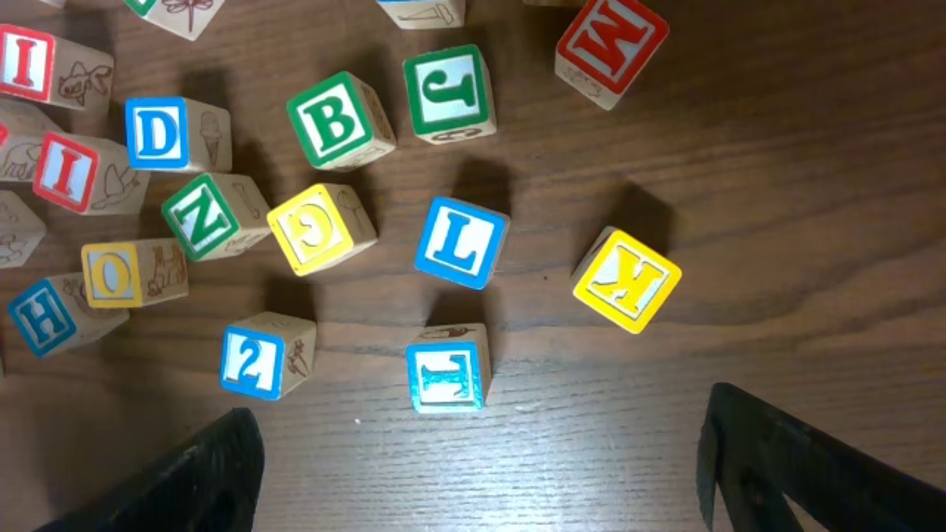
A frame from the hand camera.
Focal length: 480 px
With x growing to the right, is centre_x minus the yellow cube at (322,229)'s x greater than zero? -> Yes
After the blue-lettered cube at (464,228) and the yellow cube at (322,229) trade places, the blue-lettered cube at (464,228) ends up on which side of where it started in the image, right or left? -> Left
